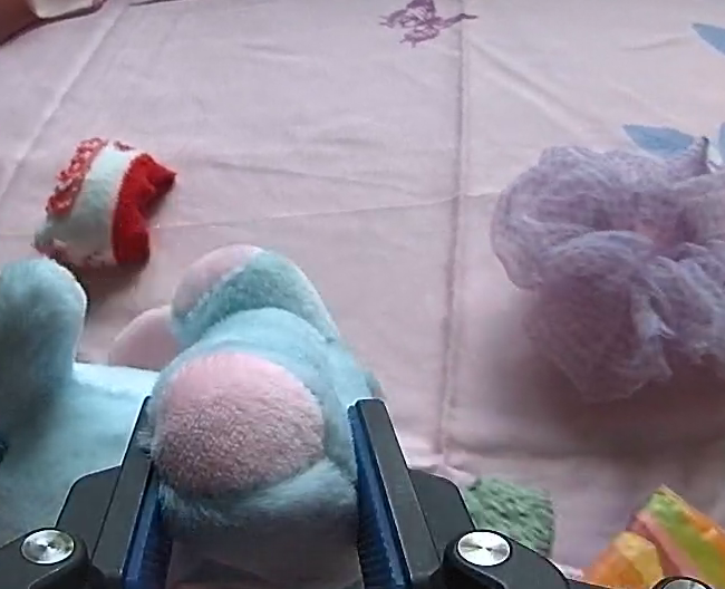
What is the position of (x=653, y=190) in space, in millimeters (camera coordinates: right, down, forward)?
(108, -36, 236)

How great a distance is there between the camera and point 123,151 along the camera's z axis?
0.311 metres

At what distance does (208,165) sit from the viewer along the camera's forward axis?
1.116 ft

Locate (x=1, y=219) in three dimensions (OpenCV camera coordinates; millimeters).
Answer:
(-194, -39, 334)

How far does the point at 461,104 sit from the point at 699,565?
24.8 centimetres

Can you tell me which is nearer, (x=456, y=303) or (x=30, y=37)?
(x=456, y=303)

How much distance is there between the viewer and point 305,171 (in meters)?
0.327

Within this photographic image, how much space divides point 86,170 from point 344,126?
0.130 meters

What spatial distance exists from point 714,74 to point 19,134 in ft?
1.346

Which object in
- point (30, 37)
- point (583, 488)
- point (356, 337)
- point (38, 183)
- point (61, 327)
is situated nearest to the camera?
point (61, 327)

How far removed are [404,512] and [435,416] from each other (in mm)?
151

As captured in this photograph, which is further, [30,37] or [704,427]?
[30,37]

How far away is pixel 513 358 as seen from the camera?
0.249 meters

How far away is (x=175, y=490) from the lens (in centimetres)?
9.9

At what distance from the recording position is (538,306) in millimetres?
232

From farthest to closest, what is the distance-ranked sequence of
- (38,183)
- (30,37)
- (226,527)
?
(30,37)
(38,183)
(226,527)

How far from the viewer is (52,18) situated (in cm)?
46.7

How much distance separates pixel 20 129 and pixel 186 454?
1.182 feet

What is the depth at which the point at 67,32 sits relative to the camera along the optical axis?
451 mm

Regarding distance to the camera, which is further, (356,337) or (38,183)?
(38,183)

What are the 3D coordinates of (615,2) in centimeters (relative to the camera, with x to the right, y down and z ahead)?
(16.3, -17.6, 38.2)

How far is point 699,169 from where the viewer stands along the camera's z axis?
9.57 inches

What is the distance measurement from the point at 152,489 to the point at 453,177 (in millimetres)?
240
